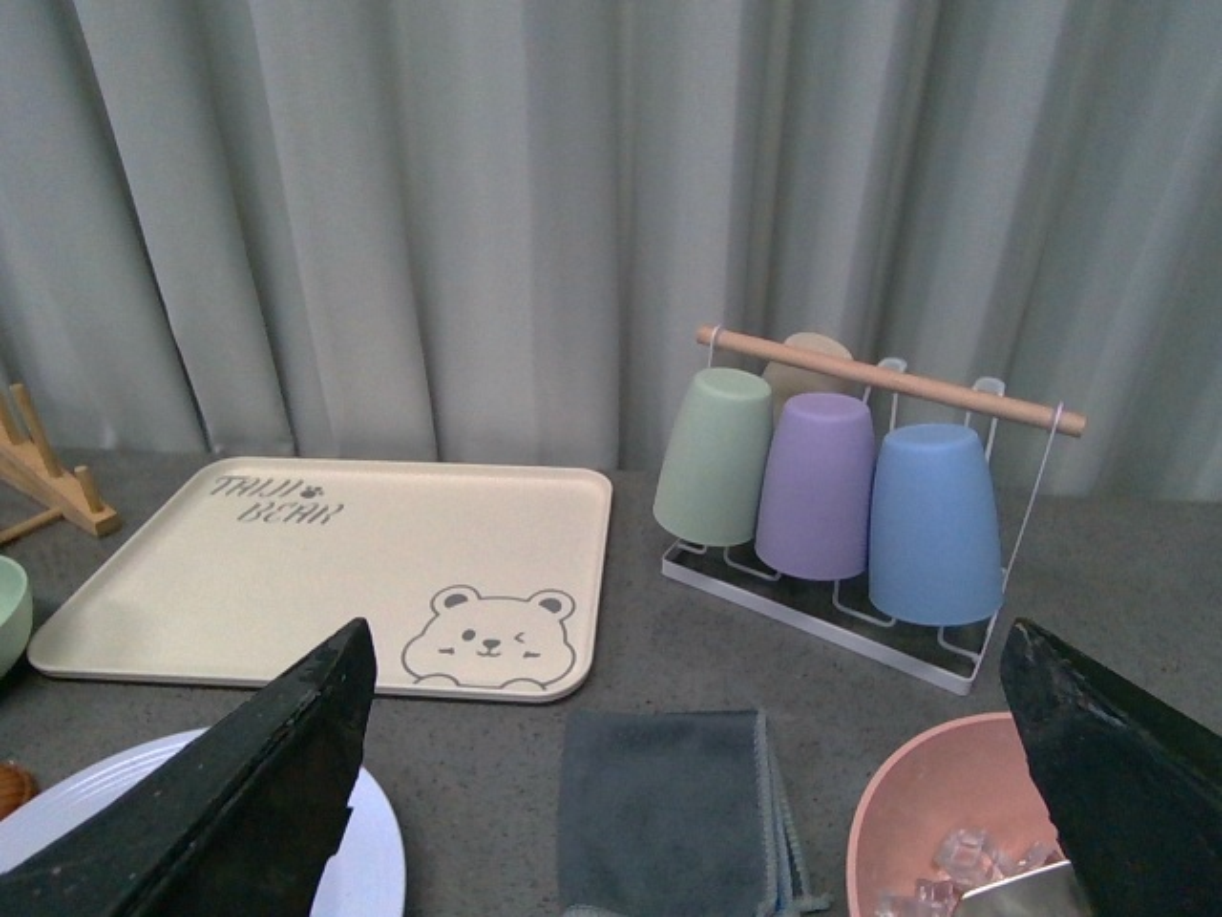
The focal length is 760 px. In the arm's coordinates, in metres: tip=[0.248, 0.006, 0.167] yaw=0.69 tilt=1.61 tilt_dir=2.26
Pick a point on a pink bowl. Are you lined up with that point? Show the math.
Pink bowl: at (961, 774)
Where the gripper would land if lowered straight down: below the image
Gap right in the image ~ 0.150 m
Gap up in the image ~ 0.168 m
Image right, in the arm's axes = (cos(yaw), sin(yaw)) = (cos(0.69), sin(0.69)) = (0.771, 0.637)
Image up, in the arm's axes = (-sin(yaw), cos(yaw)) = (-0.637, 0.771)
Move = gap right * image right + gap up * image up = 0.150 * (0.771, 0.637) + 0.168 * (-0.637, 0.771) = (0.009, 0.225) m
Goal = tip + move = (0.248, 0.006) + (0.009, 0.225) = (0.257, 0.231) m
Length of the move = sqrt(0.009**2 + 0.225**2) = 0.225 m
Lined up (within 0.02 m)? 0.225 >= 0.02, so no
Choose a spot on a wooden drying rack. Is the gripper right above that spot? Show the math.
Wooden drying rack: at (999, 405)
Where the gripper would land if lowered straight down: below the image
Gap right in the image ~ 0.223 m
Gap up in the image ~ 0.347 m
Image right, in the arm's axes = (cos(yaw), sin(yaw)) = (cos(0.69), sin(0.69)) = (0.771, 0.637)
Image up, in the arm's axes = (-sin(yaw), cos(yaw)) = (-0.637, 0.771)
Move = gap right * image right + gap up * image up = 0.223 * (0.771, 0.637) + 0.347 * (-0.637, 0.771) = (-0.049, 0.410) m
Goal = tip + move = (0.248, 0.006) + (-0.049, 0.410) = (0.199, 0.416) m
Length of the move = sqrt((-0.049)**2 + 0.410**2) = 0.413 m
Lined up (within 0.02 m)? 0.413 >= 0.02, so no
